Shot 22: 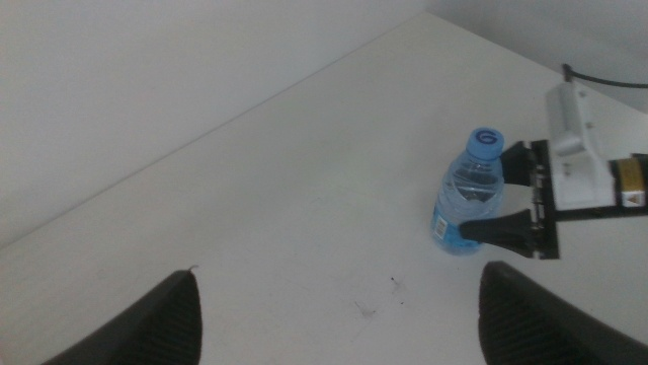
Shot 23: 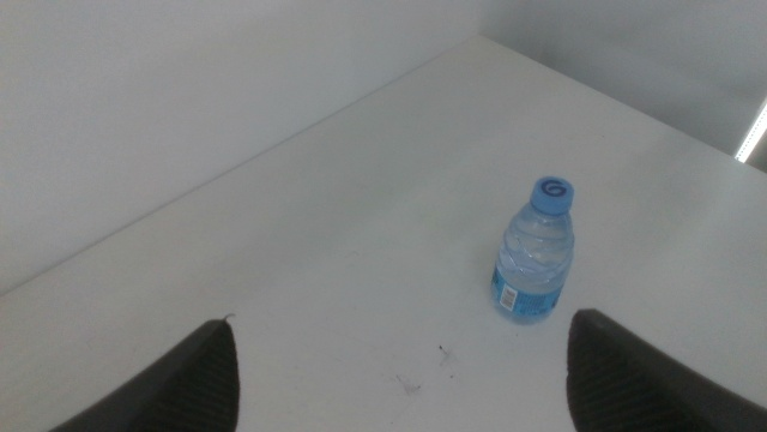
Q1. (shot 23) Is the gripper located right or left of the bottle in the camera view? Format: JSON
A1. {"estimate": "left"}

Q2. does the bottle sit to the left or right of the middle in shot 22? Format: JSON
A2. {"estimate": "right"}

